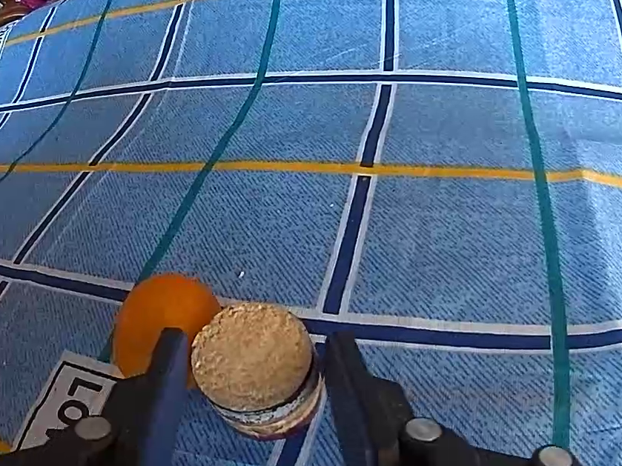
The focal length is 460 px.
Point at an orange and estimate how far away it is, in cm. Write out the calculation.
Position in the image: (167, 301)
Opposite edges: (113, 344), (208, 288)
Span in pixels = √((208 − 113)² + (344 − 288)²) = 110 px
True span ≈ 3.5 cm
Depth = focal length × true span / span in pixels = 460 × 3.5 / 110 = 14.6 cm
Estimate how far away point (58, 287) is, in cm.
18.9
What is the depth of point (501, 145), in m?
0.186
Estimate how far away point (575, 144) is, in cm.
17.1
